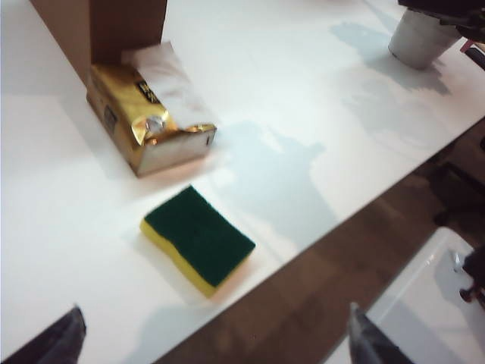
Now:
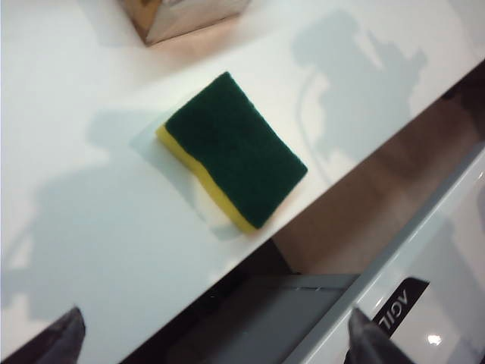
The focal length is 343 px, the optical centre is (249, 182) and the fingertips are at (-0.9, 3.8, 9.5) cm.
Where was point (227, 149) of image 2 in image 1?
[191, 232]
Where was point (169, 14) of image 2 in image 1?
[152, 155]
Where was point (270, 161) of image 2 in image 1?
[224, 239]
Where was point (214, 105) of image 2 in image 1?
[181, 205]
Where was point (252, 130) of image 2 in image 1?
[210, 220]
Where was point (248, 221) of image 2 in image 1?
[207, 281]
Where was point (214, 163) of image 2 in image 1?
[180, 241]
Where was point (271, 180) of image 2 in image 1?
[225, 252]
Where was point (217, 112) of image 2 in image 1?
[183, 209]
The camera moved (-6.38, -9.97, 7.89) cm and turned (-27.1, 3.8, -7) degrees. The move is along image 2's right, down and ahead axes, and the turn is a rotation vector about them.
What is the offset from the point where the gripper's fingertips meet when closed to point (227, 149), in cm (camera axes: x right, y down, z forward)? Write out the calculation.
Match in image 1: (191, 232)
Lens distortion: small
Without the rotation = (191, 232) rotated by (27.1, -3.8, 7) degrees = (168, 55)
Disparity in y = 55 - 149 = -94 px
Pixels from centre = 55 - 182 = -127 px
Depth = (focal length * move down - pixels from centre * move ahead) / disparity = (343 * (-9.97) - (-127) * 7.89) / (-94) = (-3419.71 - (-1002.03)) / (-94) = -2417.68 / (-94) = 25.7 cm
Right of the camera = (x - centre x) * depth / focal length = (227 - 249) * 25.7 / 343 = -1.6 cm
Down from the camera = (y - centre y) * depth / focal length = (149 - 182) * 25.7 / 343 = -2.5 cm
Offset = (right, down, depth) - fingertips = (-1.6, -2.5, 25.7) - (-0.9, 3.8, 9.5) = (-0.7, -6.3, 16.2) cm
Between the fingers? no
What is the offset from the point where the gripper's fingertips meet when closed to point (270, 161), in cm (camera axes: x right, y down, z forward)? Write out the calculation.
Match in image 1: (224, 239)
Lens distortion: small
Without the rotation = (224, 239) rotated by (27.1, -3.8, 7) degrees = (203, 68)
Disparity in y = 68 - 161 = -93 px
Pixels from centre = 68 - 182 = -114 px
Depth = (focal length * move down - pixels from centre * move ahead) / disparity = (343 * (-9.97) - (-114) * 7.89) / (-93) = (-3419.71 - (-899.46)) / (-93) = -2520.25 / (-93) = 27.1 cm
Right of the camera = (x - centre x) * depth / focal length = (270 - 249) * 27.1 / 343 = 1.7 cm
Down from the camera = (y - centre y) * depth / focal length = (161 - 182) * 27.1 / 343 = -1.7 cm
Offset = (right, down, depth) - fingertips = (1.7, -1.7, 27.1) - (-0.9, 3.8, 9.5) = (2.6, -5.5, 17.6) cm
Between the fingers? no
